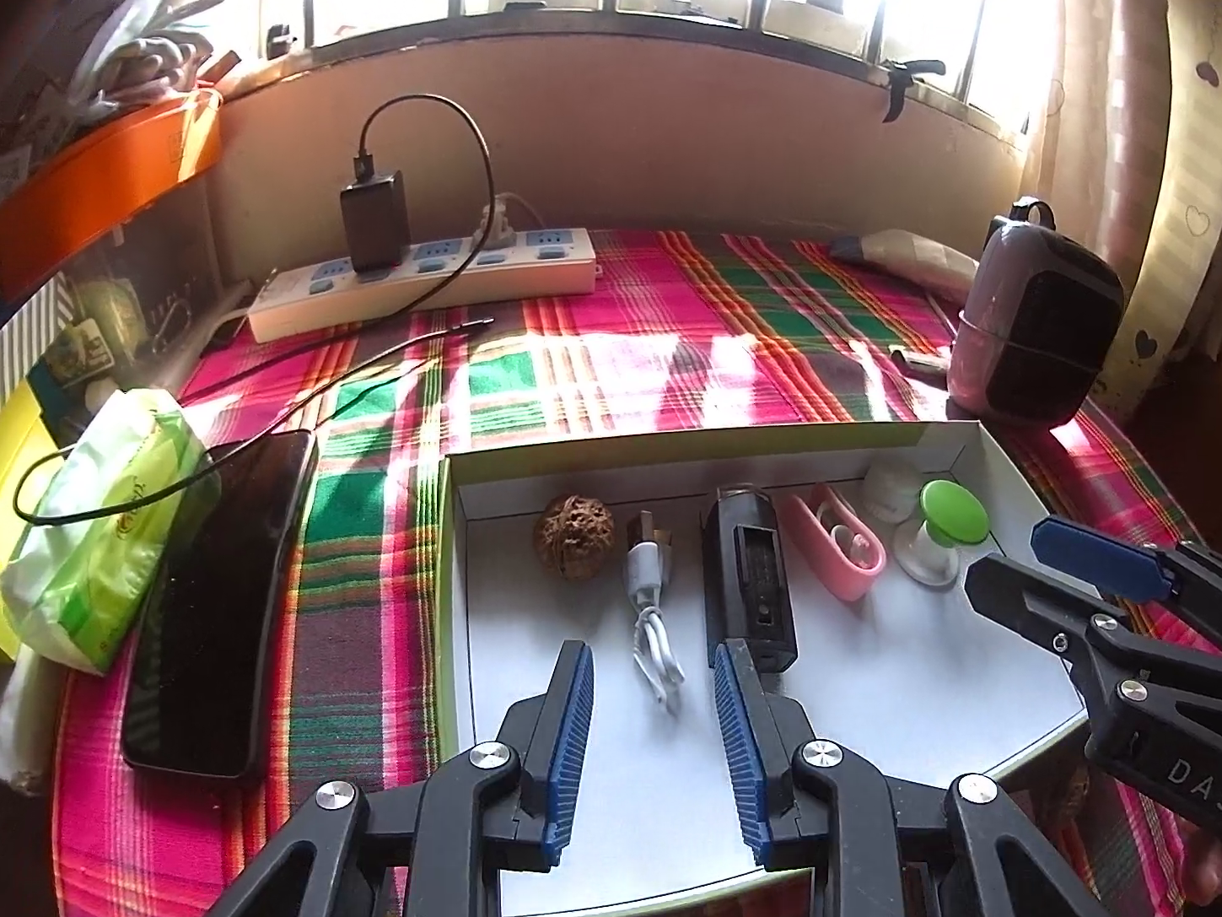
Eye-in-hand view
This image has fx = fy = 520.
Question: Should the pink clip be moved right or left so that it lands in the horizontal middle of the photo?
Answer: Left.

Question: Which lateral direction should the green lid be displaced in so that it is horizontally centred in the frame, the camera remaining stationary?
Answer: Left.

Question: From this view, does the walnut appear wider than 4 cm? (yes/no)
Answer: No.

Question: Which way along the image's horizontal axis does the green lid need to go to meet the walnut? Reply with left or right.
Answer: Left.

